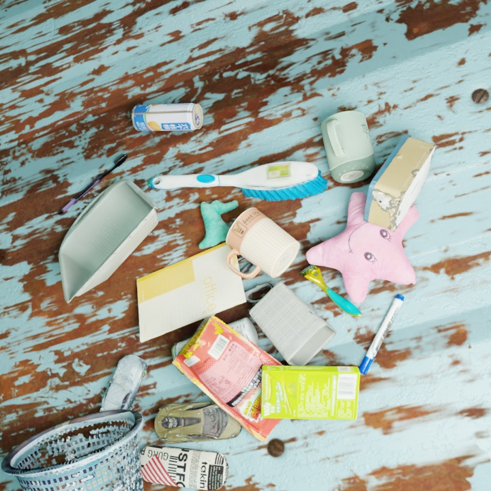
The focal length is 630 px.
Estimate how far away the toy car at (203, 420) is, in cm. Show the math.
Endpoints: (155, 431), (240, 424)
Actual size: about 14.7 cm
Size in the image = sqrt((240 - 155)^2 + (431 - 424)^2) = 85 px
Depth = focal length * actual size / size in the image = 630 * 14.7 / 85 = 109.0 cm
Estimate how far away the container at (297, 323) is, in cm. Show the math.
Endpoints: (263, 297), (317, 353)
Actual size: about 13.2 cm
Size in the image = sqrt((317 - 263)^2 + (353 - 297)^2) = 78 px
Depth = focal length * actual size / size in the image = 630 * 13.2 / 78 = 106.6 cm
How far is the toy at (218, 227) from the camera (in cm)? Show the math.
Endpoints: (213, 200), (213, 246)
Actual size: about 8.7 cm
Size in the image = 246 - 200 = 46 px
Depth = focal length * actual size / size in the image = 630 * 8.7 / 46 = 119.2 cm
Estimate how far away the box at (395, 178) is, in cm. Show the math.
Endpoints: (419, 139), (376, 224)
Actual size: about 15.8 cm
Size in the image = sqrt((419 - 376)^2 + (224 - 139)^2) = 95 px
Depth = focal length * actual size / size in the image = 630 * 15.8 / 95 = 104.8 cm
